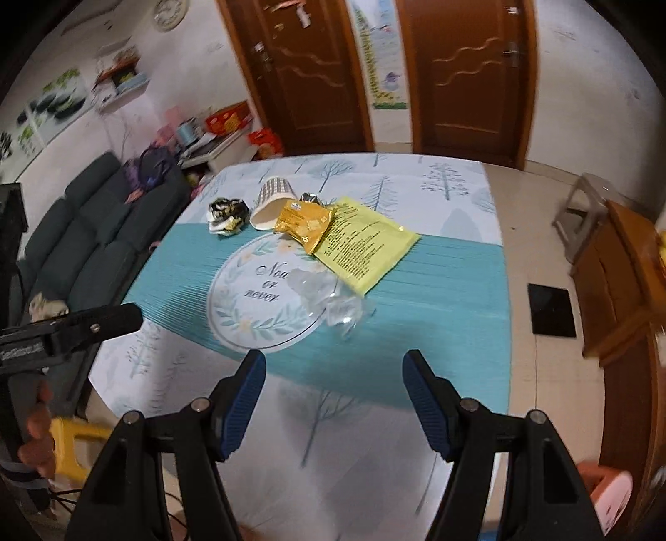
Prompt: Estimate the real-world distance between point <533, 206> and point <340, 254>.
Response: roughly 1.616 m

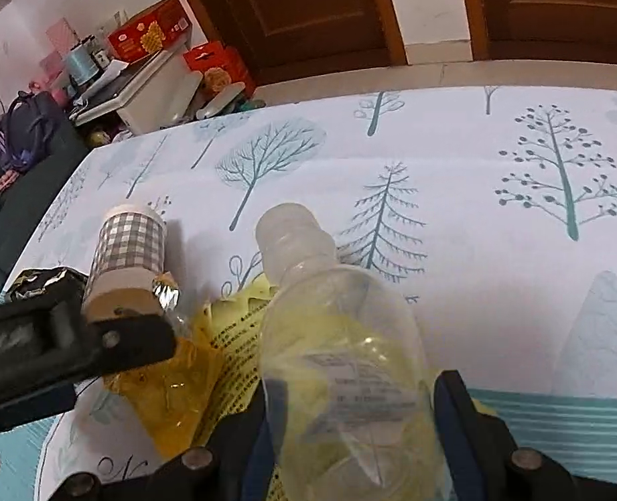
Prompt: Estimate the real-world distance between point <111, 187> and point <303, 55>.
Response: roughly 1.806 m

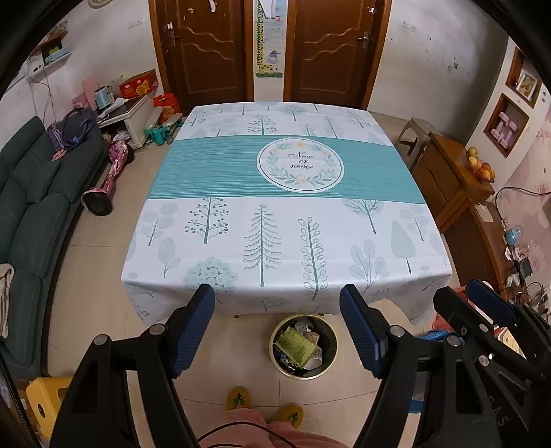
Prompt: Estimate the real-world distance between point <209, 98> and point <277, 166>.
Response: roughly 2.075 m

